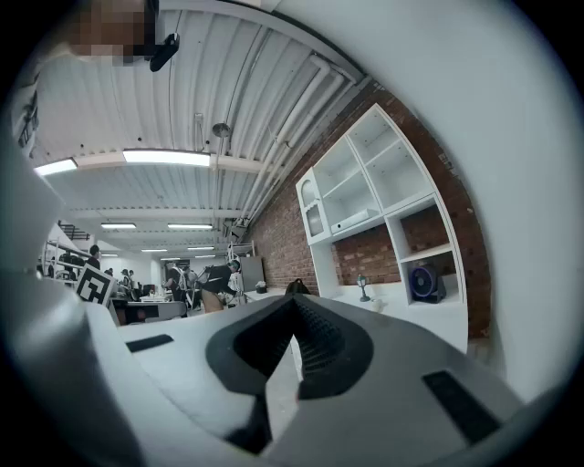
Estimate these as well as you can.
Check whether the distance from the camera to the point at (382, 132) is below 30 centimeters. No.
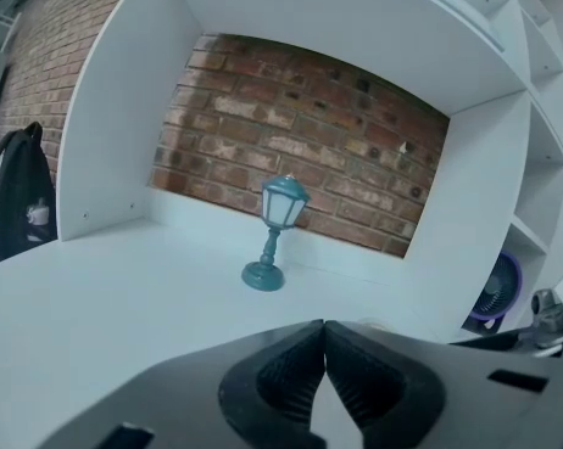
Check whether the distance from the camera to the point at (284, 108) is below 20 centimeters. No.
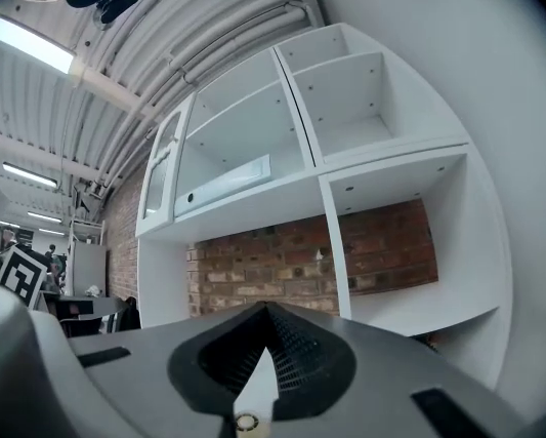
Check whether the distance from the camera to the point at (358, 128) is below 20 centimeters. No.
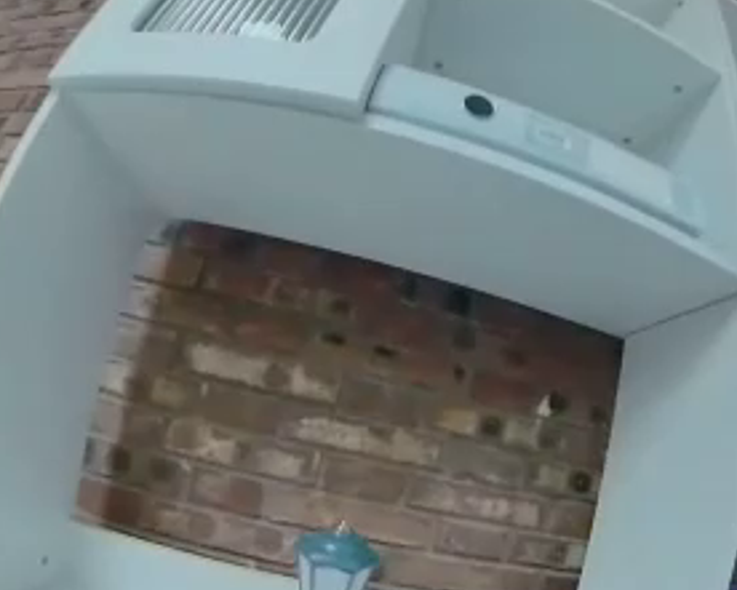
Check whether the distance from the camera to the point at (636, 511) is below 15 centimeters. No.
